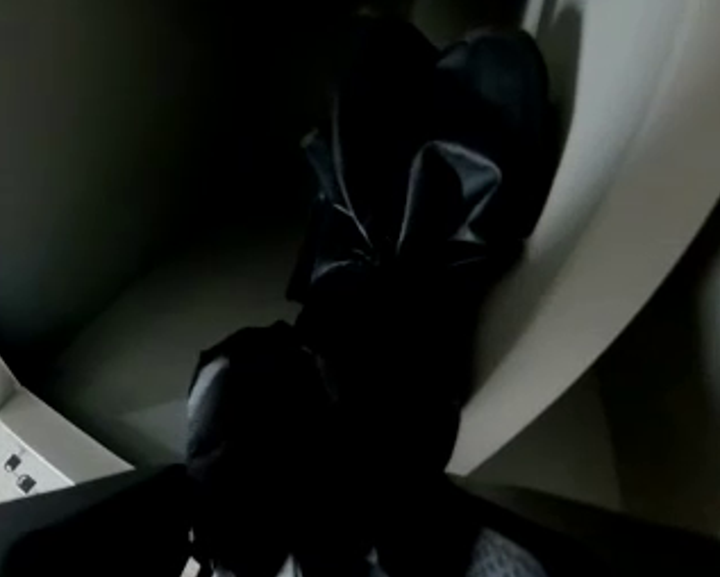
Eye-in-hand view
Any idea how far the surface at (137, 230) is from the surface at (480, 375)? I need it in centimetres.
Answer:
26.1 centimetres
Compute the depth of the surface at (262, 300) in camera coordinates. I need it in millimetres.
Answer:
277 millimetres
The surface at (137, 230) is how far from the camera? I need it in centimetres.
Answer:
23.2 centimetres
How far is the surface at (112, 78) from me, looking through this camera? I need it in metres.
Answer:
0.160 metres
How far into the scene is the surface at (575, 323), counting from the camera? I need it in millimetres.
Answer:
63 millimetres
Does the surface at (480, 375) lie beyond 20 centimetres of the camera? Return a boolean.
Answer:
False
